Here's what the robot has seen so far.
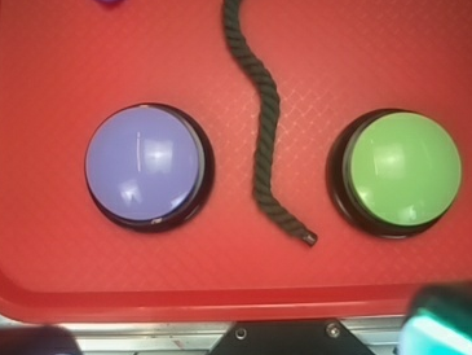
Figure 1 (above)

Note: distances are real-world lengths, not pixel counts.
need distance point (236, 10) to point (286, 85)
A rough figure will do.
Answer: 6 centimetres
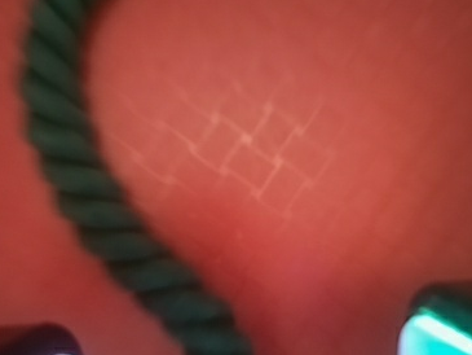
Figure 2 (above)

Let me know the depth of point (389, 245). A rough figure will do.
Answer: 10 centimetres
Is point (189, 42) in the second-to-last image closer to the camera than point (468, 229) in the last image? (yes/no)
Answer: No
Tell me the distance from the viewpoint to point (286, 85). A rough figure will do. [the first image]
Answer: 30 centimetres
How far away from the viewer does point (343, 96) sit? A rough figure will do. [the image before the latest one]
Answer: 30 centimetres
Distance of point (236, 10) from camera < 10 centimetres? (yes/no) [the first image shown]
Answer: No
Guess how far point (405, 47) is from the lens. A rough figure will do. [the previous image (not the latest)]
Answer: 31 centimetres
